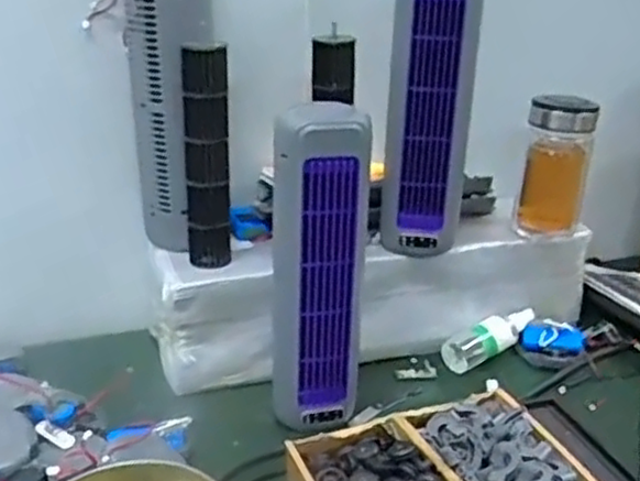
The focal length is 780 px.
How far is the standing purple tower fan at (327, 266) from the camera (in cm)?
71.3
